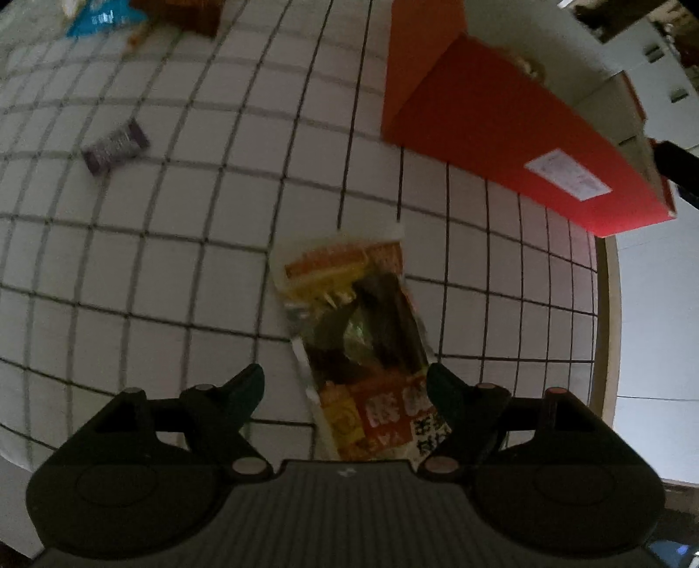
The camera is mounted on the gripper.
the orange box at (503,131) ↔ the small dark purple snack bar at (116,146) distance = 0.246 m
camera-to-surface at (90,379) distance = 0.140 m
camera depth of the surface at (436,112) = 0.173 m
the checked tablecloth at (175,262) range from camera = 0.164 m
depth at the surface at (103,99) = 0.155 m
